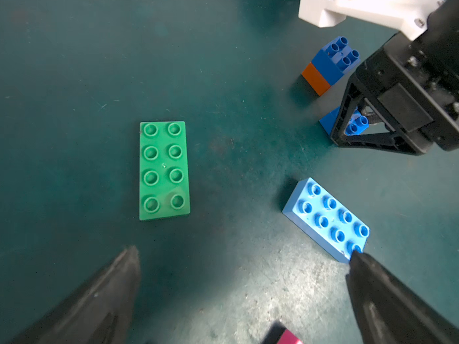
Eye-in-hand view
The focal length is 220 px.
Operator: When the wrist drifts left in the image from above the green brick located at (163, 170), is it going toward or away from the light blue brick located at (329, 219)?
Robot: away from
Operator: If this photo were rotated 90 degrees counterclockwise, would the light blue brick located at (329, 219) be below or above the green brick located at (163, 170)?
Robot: above
